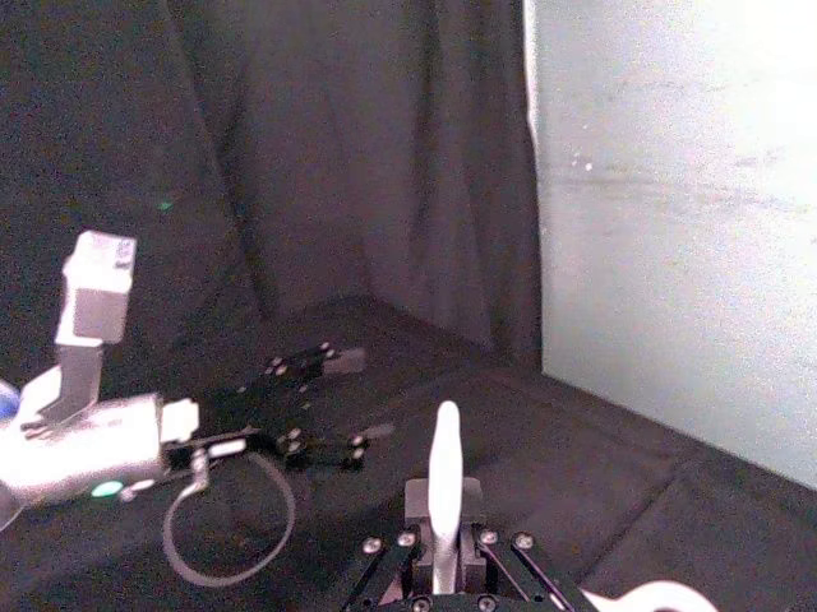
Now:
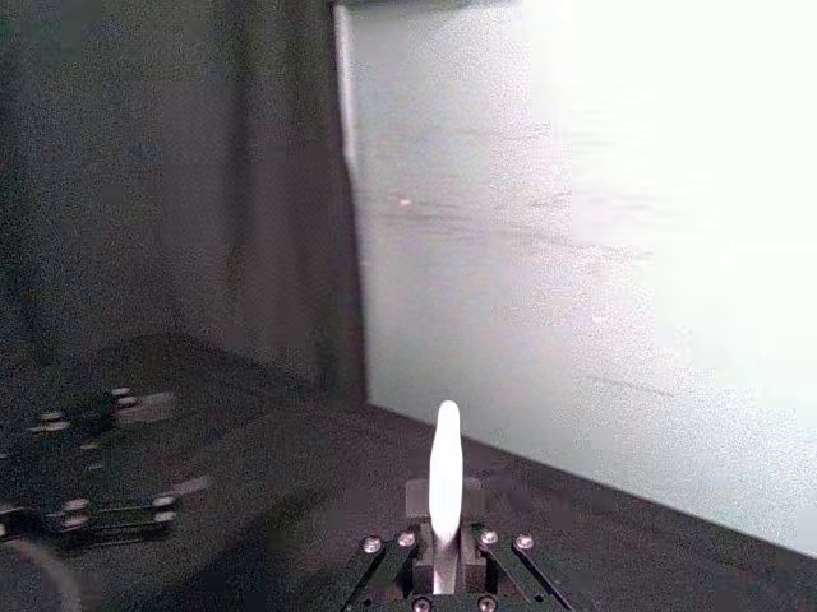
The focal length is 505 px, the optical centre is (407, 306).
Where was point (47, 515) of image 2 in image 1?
[276, 439]
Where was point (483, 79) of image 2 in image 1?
[684, 23]
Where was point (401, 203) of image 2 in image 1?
[584, 167]
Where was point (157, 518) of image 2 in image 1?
[352, 453]
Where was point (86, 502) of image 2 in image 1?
[300, 433]
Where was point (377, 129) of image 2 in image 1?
[560, 90]
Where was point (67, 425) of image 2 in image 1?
[285, 370]
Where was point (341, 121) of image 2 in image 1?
[522, 86]
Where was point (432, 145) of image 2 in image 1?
[620, 104]
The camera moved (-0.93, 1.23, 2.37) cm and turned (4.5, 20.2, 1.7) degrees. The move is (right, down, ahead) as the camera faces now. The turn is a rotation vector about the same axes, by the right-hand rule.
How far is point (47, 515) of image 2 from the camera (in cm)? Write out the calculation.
Same point in image 1: (276, 439)
Lens distortion: small
With the camera's turn undone = (276, 439) rotated by (-4.5, -20.2, -1.7) degrees = (55, 519)
Parallax in x = 55 - 47 = 8 px, too small to triangulate
Depth ~ 25.6 cm
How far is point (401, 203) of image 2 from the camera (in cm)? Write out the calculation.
Same point in image 1: (584, 167)
Lens distortion: small
With the camera's turn undone = (584, 167) rotated by (-4.5, -20.2, -1.7) degrees = (394, 213)
Parallax in y = 213 - 203 = 10 px
Pixels from centre = 213 - 306 = -93 px
Depth = (focal length * move down - pixels from centre * move ahead) / parallax = (505 * 1.23 - (-93) * 2.37) / 10 = (621.15 - (-220.41)) / 10 = 841.56 / 10 = 84.2 cm
